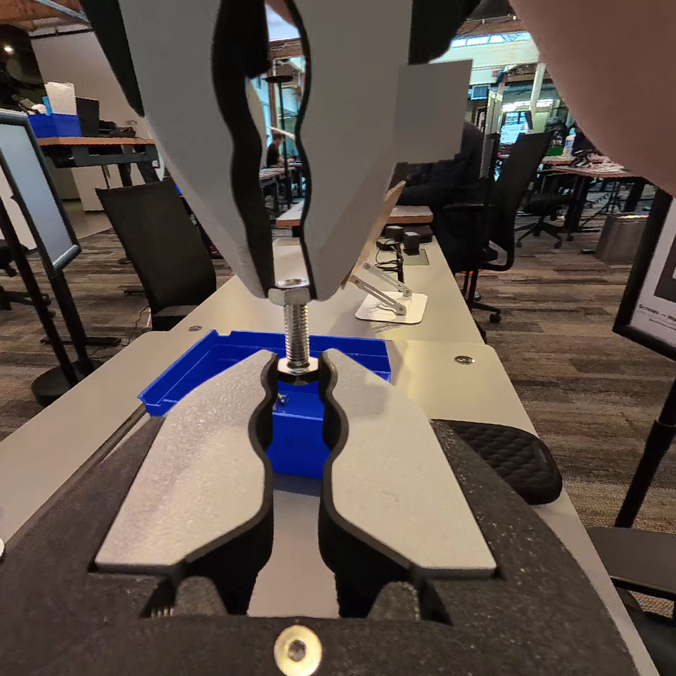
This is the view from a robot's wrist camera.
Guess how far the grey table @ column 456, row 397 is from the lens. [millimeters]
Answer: 637 mm
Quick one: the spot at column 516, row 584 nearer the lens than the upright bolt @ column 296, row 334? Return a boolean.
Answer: true
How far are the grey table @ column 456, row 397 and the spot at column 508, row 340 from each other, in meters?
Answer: 2.038 m
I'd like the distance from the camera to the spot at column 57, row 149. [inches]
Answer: 79.7 in
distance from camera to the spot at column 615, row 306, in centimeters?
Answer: 294.1 cm
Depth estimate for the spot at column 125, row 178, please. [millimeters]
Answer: 2991 mm
